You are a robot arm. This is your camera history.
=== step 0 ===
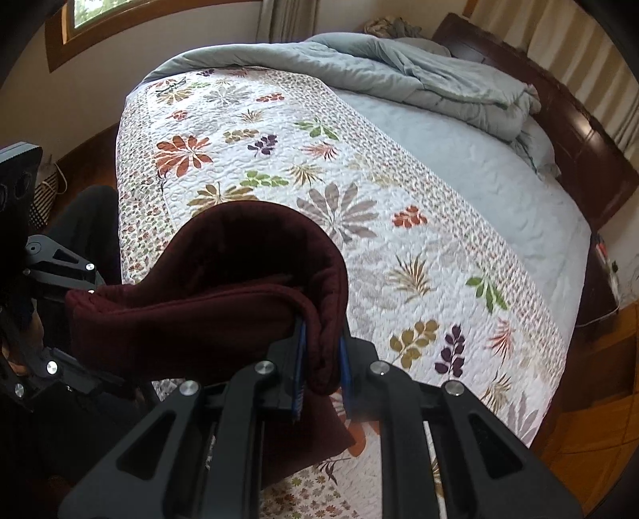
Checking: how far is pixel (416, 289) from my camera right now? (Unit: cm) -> 38.8 centimeters
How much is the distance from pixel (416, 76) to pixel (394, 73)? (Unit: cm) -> 9.6 centimeters
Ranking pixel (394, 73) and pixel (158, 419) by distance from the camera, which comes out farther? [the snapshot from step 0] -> pixel (394, 73)
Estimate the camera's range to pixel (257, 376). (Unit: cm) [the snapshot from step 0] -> 6.4 centimeters
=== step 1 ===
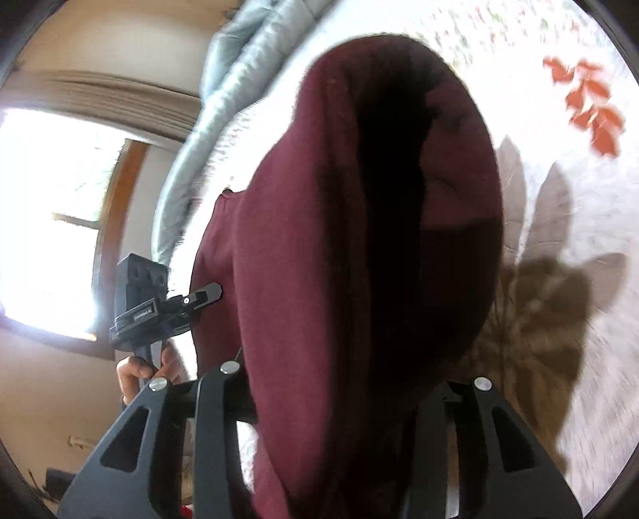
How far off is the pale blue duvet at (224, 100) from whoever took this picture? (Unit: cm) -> 54.2 centimeters
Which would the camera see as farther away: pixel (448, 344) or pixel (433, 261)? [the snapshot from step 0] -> pixel (433, 261)
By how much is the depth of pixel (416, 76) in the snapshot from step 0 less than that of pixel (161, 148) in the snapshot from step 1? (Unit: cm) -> 37.1 centimeters
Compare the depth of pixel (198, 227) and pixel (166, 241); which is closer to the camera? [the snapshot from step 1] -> pixel (198, 227)
